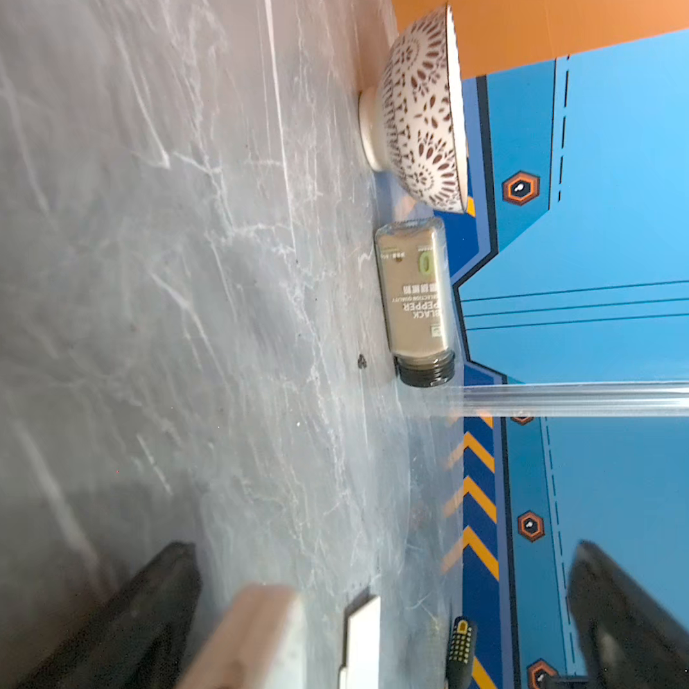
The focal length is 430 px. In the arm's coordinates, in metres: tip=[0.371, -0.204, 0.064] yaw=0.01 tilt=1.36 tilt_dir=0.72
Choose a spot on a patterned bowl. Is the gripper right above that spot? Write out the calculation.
Patterned bowl: at (412, 117)
Where the gripper would land: (176, 553)
Error right in the image: about 0.105 m
Error up in the image: about 0.182 m
Image right, in the arm's axes = (cos(yaw), sin(yaw)) = (cos(0.01), sin(0.01)) = (1.000, 0.010)
Image up, in the arm's axes = (-sin(yaw), cos(yaw)) = (-0.010, 1.000)
Move = error right * image right + error up * image up = 0.105 * (1.000, 0.010) + 0.182 * (-0.010, 1.000) = (0.103, 0.183) m
Target = tip + move = (0.371, -0.204) + (0.103, 0.183) = (0.474, -0.021) m
Distance to move = sqrt(0.103^2 + 0.183^2) = 0.210 m
Lined up (within 0.02 m)? 0.210 >= 0.02, so no
